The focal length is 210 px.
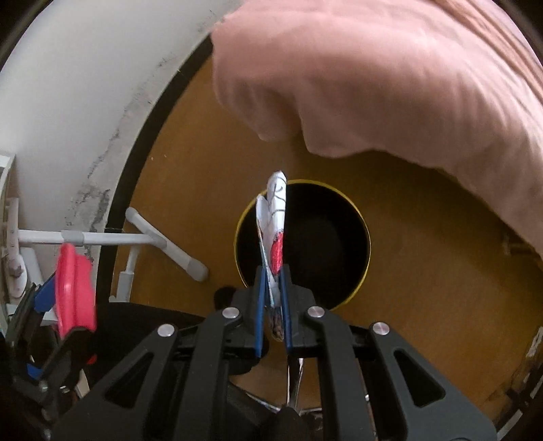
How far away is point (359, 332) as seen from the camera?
0.225 ft

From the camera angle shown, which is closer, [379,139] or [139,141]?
[379,139]

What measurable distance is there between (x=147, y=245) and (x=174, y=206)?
0.741 feet

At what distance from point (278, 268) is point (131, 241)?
0.660 m

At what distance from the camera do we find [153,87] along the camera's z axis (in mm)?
644

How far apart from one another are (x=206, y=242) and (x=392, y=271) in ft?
1.931

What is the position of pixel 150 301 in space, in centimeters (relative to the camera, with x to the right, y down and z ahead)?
(-53.6, 34.4, 74.8)

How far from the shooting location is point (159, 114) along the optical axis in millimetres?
745

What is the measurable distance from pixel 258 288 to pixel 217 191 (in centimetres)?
62.2

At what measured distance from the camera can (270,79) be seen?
219 mm

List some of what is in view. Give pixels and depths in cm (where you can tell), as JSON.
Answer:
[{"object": "floor", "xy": [424, 254], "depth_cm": 47.5}, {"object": "wall", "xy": [85, 102]}, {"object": "black bin", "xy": [325, 237]}, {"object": "wrapper", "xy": [275, 237], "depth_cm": 11.3}]

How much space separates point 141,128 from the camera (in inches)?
27.95

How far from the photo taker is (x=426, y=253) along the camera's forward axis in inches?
18.64

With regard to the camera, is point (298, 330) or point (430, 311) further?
point (430, 311)

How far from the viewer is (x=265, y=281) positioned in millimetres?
105

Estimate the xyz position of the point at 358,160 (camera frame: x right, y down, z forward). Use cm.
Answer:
(24.6, -18.1, 54.7)

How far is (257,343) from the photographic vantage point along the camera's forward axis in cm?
6.5
